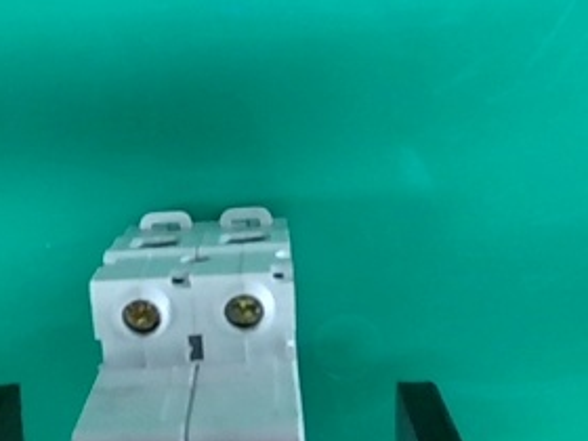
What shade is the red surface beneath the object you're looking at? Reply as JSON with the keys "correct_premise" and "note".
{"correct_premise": false, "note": "The surface is green, not red."}
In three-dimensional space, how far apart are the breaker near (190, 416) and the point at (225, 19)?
8.3 centimetres.
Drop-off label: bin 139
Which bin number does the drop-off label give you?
The label gives bin 139.
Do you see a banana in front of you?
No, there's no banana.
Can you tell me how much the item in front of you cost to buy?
No, the photo can't show that.
